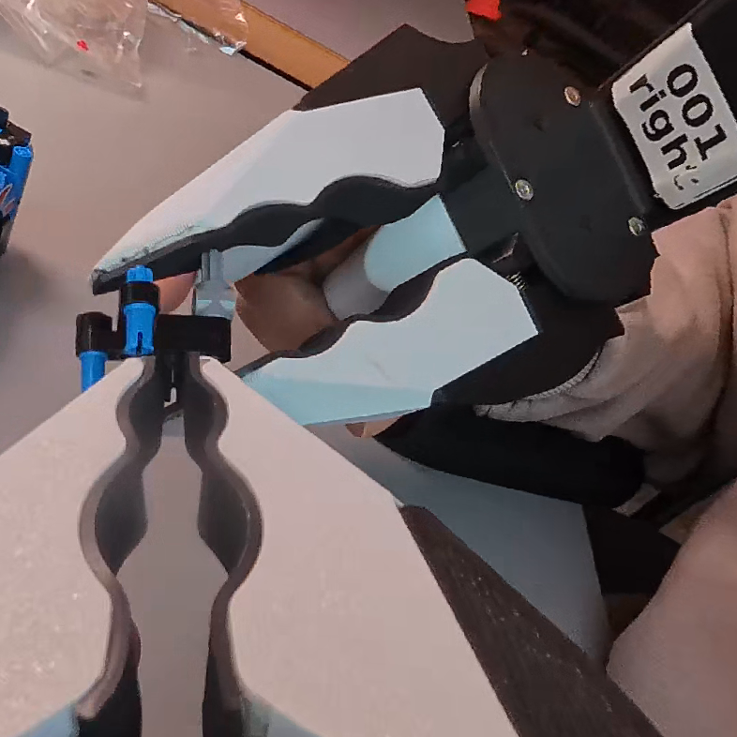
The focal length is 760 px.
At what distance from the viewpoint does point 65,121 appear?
400 millimetres

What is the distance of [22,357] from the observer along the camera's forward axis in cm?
25.8

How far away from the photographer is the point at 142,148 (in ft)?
1.399

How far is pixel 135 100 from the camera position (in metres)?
0.468

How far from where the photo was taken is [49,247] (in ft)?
1.028

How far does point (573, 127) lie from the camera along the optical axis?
0.234 metres

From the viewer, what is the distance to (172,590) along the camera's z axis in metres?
0.225

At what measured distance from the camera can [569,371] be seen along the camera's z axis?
0.212m

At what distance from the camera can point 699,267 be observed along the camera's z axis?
41.5 centimetres
